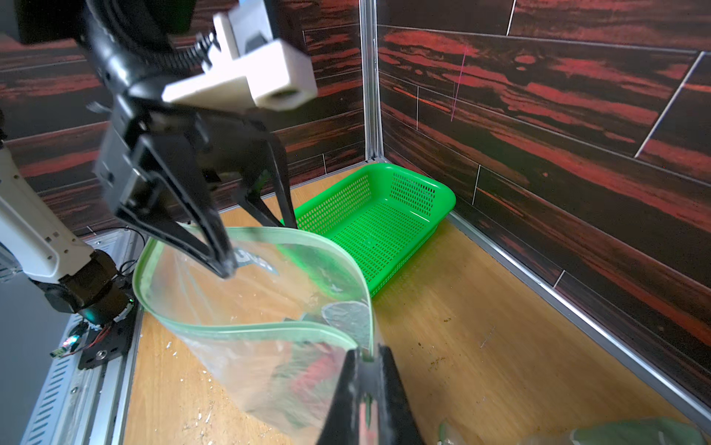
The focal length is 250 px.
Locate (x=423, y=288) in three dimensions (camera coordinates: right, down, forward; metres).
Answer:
(0.131, 0.131, 0.515)

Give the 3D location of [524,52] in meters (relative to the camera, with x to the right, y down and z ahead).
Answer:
(0.261, -0.248, 0.393)

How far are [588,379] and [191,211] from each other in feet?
1.820

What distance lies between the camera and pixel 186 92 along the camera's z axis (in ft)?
0.474

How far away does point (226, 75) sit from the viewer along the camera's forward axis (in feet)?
0.452

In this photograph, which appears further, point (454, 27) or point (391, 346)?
point (454, 27)

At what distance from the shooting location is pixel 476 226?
63.2 cm

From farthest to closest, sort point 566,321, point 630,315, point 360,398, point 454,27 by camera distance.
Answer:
point 454,27 > point 566,321 > point 630,315 > point 360,398

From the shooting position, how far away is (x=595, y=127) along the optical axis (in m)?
0.346

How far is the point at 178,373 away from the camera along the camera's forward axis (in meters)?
0.427

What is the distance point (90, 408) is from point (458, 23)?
0.890 meters

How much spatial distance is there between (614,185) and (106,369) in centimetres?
86.3

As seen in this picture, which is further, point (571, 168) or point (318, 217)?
point (318, 217)

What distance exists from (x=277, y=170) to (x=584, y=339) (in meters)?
0.545

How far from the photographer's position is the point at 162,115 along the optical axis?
0.145 m

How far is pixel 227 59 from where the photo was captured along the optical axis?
0.138 metres

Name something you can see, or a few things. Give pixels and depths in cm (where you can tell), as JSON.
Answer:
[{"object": "dragon fruit", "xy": [315, 373]}, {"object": "green perforated basket", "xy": [377, 223], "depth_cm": 66.0}]

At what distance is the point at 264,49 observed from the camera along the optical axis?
128mm
